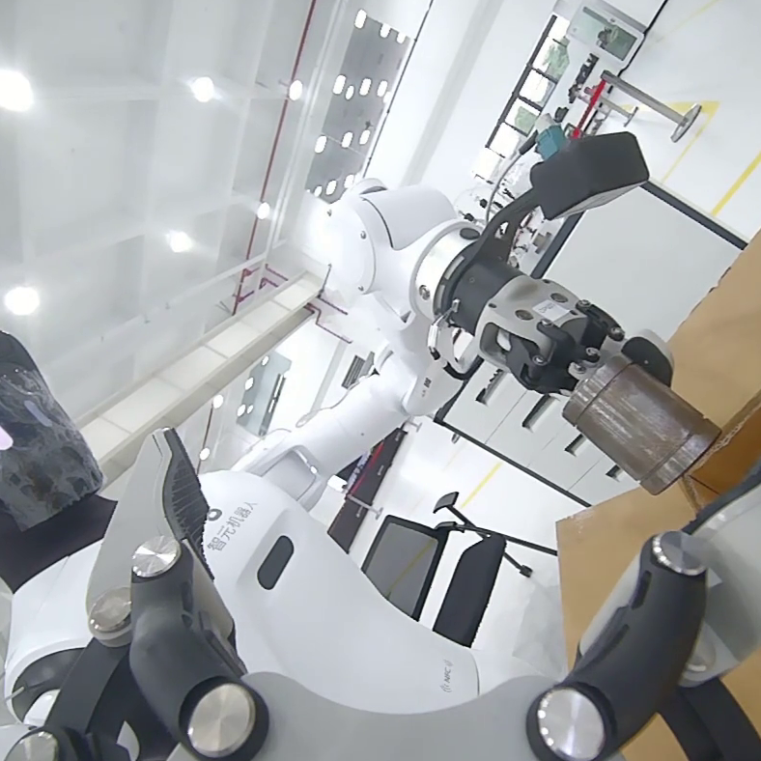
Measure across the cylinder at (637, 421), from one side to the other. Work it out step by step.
Actual size ≈ 5.0 cm
Edges: (608, 457), (667, 387)
Size in pixels = √((667 − 608)² + (457 − 387)²) = 92 px
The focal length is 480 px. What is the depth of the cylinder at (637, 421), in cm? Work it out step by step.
Distance from the camera = focal length × actual size ÷ size in pixels = 480 × 5.0 ÷ 92 = 26.1 cm
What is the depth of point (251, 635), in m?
0.41
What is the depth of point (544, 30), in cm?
474.8
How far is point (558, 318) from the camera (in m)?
0.31
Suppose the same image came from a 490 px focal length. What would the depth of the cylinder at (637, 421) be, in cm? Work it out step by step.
Distance from the camera = focal length × actual size ÷ size in pixels = 490 × 5.0 ÷ 92 = 26.6 cm
